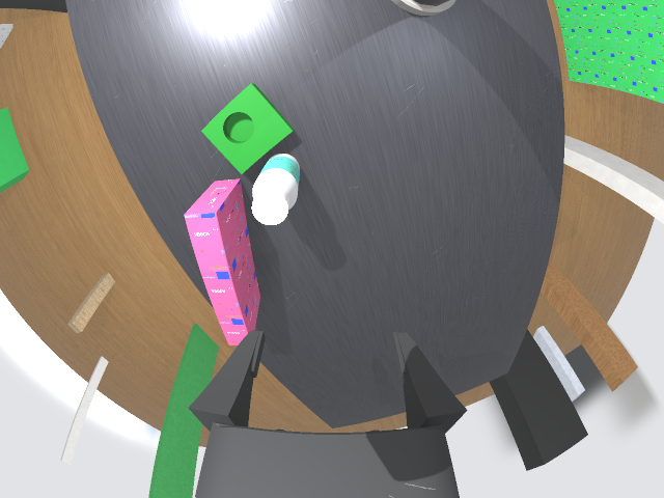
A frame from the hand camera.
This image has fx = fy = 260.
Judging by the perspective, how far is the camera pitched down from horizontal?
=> 57°
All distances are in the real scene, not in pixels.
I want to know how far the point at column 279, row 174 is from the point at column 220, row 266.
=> 11.0 centimeters
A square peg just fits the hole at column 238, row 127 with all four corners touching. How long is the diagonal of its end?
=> 3.5 centimeters
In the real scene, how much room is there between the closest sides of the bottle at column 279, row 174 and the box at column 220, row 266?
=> 3.2 centimeters
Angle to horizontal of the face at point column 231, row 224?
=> 90°
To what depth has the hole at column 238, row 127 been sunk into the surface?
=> 1.4 centimeters
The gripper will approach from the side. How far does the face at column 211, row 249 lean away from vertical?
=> 90°
